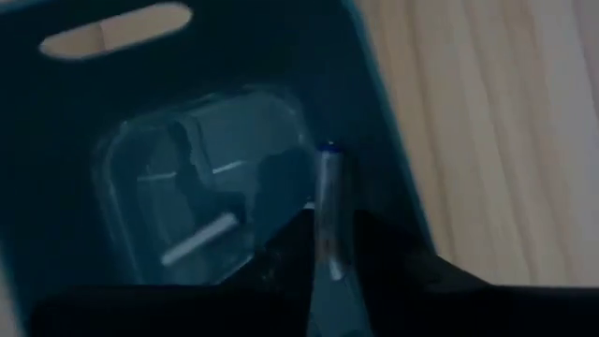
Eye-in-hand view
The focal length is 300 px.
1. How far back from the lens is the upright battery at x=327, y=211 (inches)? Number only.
4.8
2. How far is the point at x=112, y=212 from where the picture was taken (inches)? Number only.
6.1
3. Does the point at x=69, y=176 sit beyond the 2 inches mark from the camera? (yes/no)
yes
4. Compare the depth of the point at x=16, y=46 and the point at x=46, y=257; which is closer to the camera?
point at x=16, y=46
